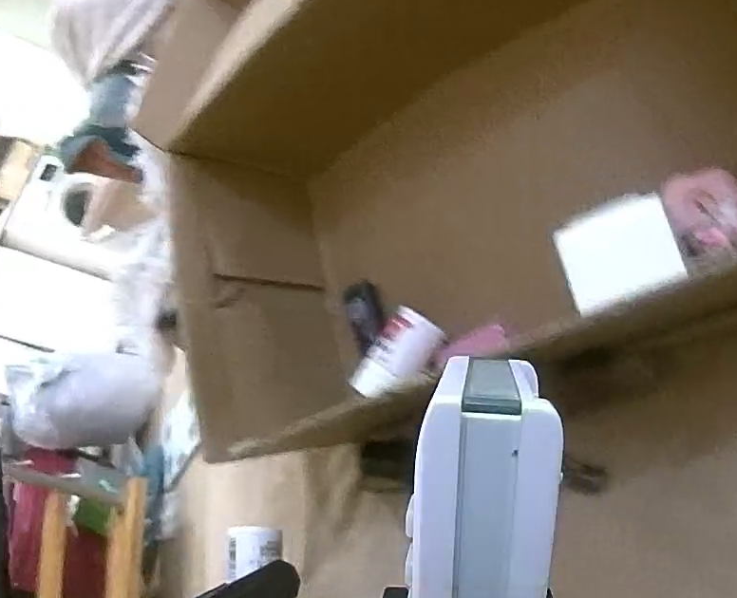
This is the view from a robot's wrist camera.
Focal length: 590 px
* **deeper of the spot at pixel (x=635, y=71) and the spot at pixel (x=152, y=507):** spot at pixel (x=152, y=507)
* **the spot at pixel (x=409, y=375) depth (meters):** 0.3
* **point-to-point distance the spot at pixel (x=168, y=483)–the spot at pixel (x=635, y=71) (meters):** 1.8
* **more distant of the spot at pixel (x=82, y=580) / the spot at pixel (x=51, y=320):** spot at pixel (x=51, y=320)
